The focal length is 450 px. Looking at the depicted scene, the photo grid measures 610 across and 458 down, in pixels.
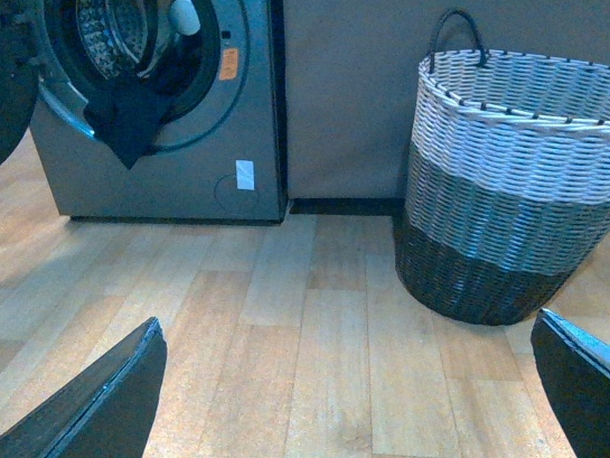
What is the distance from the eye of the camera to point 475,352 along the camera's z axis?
0.814 metres

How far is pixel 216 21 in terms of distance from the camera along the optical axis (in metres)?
0.899

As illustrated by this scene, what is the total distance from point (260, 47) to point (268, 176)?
28.9 cm

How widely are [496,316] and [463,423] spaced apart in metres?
0.242

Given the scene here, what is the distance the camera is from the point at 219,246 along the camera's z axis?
1.096m

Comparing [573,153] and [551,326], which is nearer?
[551,326]

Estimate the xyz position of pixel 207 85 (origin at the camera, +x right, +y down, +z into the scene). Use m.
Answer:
(-0.212, -0.312, 0.963)

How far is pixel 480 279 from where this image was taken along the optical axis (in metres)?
0.804

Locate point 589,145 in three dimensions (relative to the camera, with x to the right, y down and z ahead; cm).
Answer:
(40.8, -12.0, 63.5)

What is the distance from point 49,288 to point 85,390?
1.064 m

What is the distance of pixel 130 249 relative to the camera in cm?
109.6

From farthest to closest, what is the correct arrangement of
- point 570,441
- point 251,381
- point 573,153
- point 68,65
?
1. point 68,65
2. point 251,381
3. point 573,153
4. point 570,441

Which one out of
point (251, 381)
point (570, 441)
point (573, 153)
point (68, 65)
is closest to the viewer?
point (570, 441)

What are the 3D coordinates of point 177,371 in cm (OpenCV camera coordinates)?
(-22.3, 24.8, 77.7)

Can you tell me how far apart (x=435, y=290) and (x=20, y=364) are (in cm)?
78.9

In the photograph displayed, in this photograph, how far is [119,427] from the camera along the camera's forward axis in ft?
0.266

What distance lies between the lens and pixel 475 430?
2.212 feet

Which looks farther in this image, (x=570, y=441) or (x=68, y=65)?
(x=68, y=65)

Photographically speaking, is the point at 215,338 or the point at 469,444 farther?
the point at 215,338

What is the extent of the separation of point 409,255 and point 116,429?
2.878ft

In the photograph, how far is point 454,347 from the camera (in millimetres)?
825

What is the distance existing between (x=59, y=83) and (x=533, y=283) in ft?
3.470

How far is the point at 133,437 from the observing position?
3.41 inches
